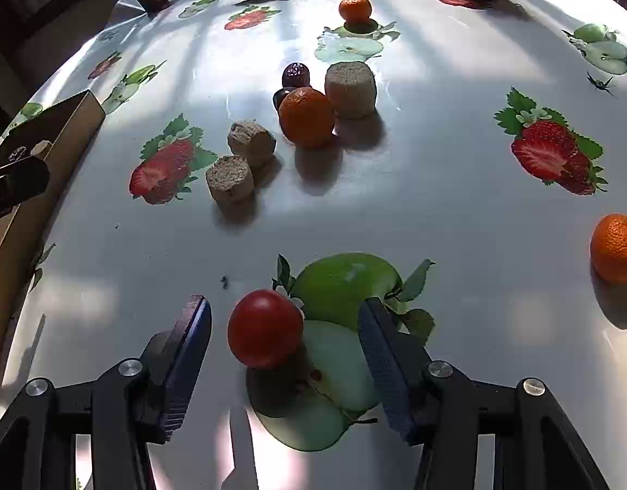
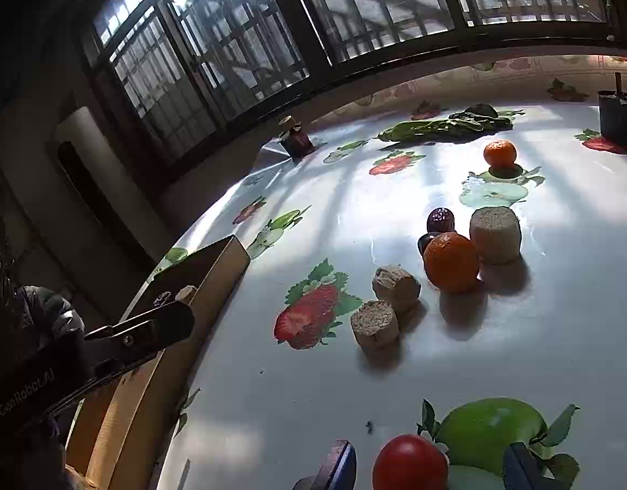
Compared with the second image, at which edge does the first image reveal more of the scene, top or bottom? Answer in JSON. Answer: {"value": "bottom"}
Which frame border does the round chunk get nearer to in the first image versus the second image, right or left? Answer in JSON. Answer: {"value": "left"}
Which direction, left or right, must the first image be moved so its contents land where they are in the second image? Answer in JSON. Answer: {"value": "right"}
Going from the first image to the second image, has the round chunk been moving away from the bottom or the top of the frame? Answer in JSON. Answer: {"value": "the top"}
